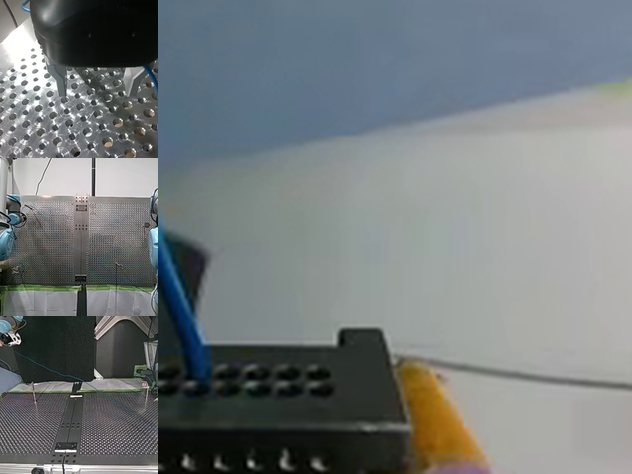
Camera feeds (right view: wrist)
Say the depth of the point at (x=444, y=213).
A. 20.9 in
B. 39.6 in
B.
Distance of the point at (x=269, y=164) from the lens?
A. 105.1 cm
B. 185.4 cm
A.
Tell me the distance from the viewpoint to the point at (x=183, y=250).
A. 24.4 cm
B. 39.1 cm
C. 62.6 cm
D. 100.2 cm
D.
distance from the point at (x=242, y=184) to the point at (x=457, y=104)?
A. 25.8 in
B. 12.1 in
B.
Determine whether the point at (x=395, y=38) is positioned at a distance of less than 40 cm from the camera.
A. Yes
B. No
B.
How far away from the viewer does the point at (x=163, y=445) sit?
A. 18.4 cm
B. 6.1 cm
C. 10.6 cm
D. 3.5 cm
C.
